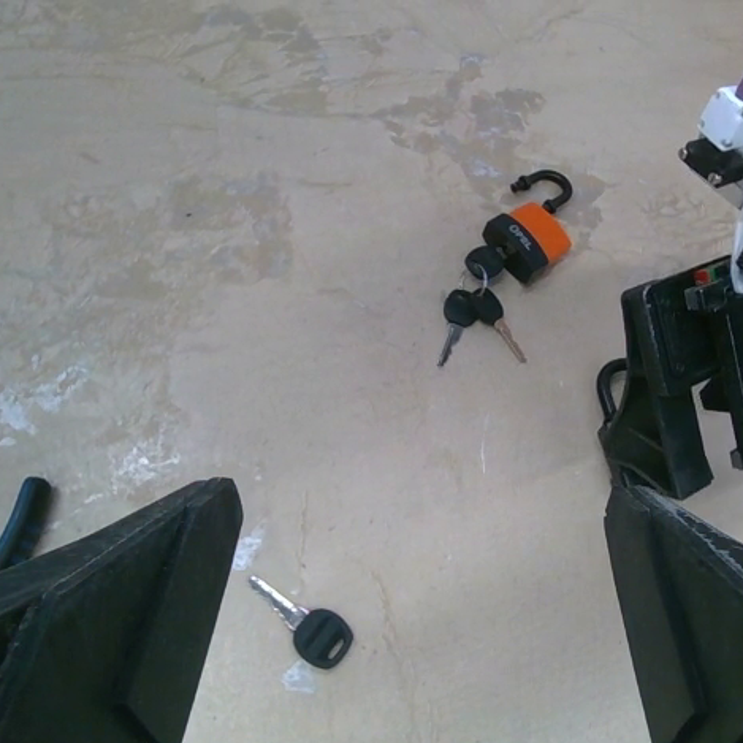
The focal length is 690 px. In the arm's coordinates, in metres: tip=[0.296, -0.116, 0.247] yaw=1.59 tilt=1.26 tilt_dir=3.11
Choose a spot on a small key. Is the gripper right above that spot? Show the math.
Small key: at (322, 634)
Spot straight below the gripper: (366, 608)
Offset right in the picture ~ -0.022 m
Offset up in the picture ~ -0.015 m
Picture right, in the arm's axes = (cos(yaw), sin(yaw)) = (cos(1.59), sin(1.59)) = (-0.019, 1.000)
Picture up, in the arm's axes = (-sin(yaw), cos(yaw)) = (-1.000, -0.019)
Move = offset right * picture right + offset up * picture up = -0.022 * (-0.019, 1.000) + (-0.015) * (-1.000, -0.019) = (0.015, -0.022) m
New position = tip + move = (0.296, -0.116) + (0.015, -0.022) = (0.311, -0.138) m
Distance to move = sqrt(0.015**2 + (-0.022)**2) = 0.027 m
Lined up (within 0.02 m)? 0.027 >= 0.02, so no
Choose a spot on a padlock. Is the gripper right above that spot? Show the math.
Padlock: at (523, 233)
Spot straight below the gripper: (366, 608)
Offset right in the picture ~ 0.085 m
Offset up in the picture ~ 0.227 m
Picture right, in the arm's axes = (cos(yaw), sin(yaw)) = (cos(1.59), sin(1.59)) = (-0.019, 1.000)
Picture up, in the arm's axes = (-sin(yaw), cos(yaw)) = (-1.000, -0.019)
Move = offset right * picture right + offset up * picture up = 0.085 * (-0.019, 1.000) + 0.227 * (-1.000, -0.019) = (-0.229, 0.081) m
New position = tip + move = (0.296, -0.116) + (-0.229, 0.081) = (0.067, -0.035) m
Distance to move = sqrt((-0.229)**2 + 0.081**2) = 0.243 m
Lined up (within 0.02 m)? 0.243 >= 0.02, so no
